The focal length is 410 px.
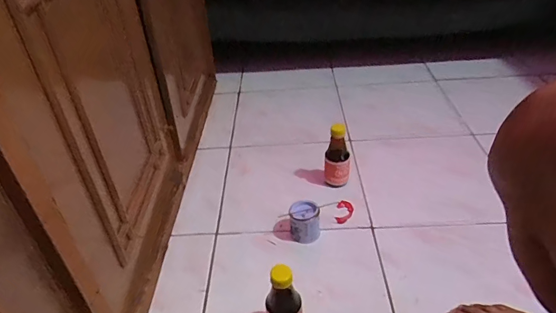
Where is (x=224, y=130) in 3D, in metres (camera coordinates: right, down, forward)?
(-0.152, -0.075, 1.168)

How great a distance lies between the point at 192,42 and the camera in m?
1.30

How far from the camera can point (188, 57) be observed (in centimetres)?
131.7

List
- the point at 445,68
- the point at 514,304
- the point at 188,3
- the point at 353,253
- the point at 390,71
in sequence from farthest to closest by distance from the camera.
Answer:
the point at 445,68
the point at 390,71
the point at 188,3
the point at 353,253
the point at 514,304

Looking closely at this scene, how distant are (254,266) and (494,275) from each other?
40.8cm

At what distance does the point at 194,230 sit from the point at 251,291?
0.23m

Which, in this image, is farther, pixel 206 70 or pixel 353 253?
pixel 206 70

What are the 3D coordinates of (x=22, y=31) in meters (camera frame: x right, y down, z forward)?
(-0.261, -0.127, 0.421)

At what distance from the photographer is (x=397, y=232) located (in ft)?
2.62

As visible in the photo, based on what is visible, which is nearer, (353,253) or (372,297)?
(372,297)

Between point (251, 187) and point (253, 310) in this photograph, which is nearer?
point (253, 310)

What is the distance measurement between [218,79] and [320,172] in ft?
2.29

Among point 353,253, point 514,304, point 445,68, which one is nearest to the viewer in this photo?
point 514,304

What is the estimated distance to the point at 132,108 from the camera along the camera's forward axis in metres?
0.74

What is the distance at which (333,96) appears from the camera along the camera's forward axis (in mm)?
1331

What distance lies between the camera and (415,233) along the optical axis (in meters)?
0.80

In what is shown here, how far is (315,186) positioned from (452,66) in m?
0.89

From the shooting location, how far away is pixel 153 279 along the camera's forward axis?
71.8 cm

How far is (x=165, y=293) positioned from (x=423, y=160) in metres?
0.63

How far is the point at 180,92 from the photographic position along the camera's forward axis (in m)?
1.04

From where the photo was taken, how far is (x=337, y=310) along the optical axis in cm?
67.0

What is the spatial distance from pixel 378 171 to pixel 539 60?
2.953 ft

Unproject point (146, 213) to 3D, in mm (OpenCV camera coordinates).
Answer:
(-249, 107, 779)
